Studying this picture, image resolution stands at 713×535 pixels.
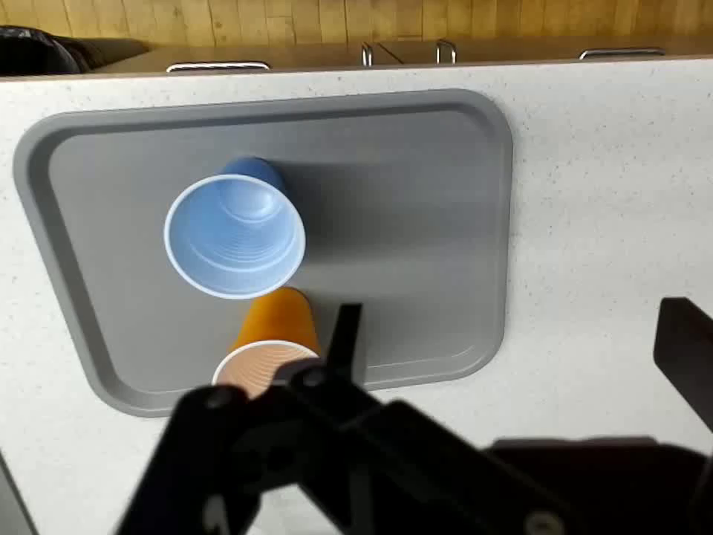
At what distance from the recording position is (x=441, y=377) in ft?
1.913

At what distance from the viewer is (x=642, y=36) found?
1265 mm

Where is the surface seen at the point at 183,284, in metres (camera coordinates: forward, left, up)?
(0.528, 0.161, -0.016)

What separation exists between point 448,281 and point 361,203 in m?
0.122

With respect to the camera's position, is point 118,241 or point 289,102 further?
point 118,241

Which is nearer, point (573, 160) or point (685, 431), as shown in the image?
point (573, 160)

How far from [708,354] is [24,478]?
691 mm

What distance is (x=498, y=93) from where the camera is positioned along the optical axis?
46.5 centimetres

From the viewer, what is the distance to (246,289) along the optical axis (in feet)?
1.331

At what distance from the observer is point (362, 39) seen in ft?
4.046

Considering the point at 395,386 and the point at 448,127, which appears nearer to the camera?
the point at 448,127

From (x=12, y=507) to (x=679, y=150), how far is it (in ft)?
2.597

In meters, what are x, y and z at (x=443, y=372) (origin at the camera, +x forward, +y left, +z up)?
(0.583, -0.095, -0.114)

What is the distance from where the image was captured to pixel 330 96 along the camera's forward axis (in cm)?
45.3

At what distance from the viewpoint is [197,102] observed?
458 mm

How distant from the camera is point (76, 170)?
0.476 metres

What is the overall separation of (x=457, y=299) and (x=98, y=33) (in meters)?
1.073
